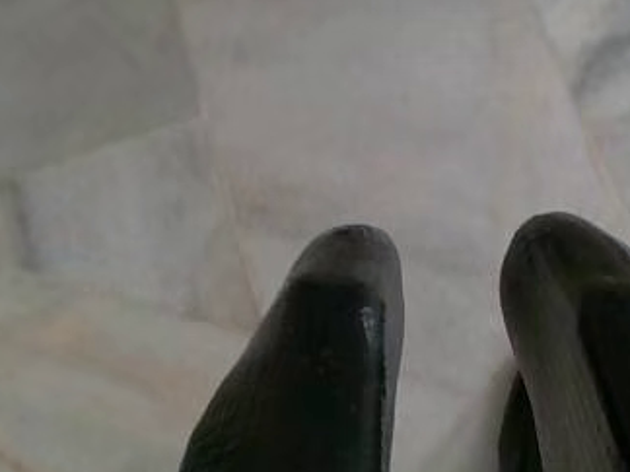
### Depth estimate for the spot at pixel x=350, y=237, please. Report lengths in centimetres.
9.4 cm or so.

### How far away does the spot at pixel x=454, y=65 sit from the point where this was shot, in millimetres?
Close to 714 mm.

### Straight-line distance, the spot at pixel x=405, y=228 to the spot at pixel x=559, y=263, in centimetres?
Roughly 61.8 cm.

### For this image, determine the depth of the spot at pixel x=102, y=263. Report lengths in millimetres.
That's 751 mm.

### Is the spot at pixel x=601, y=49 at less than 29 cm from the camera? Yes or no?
No

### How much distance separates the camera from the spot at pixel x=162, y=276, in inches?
It's roughly 28.9 in from the lens.

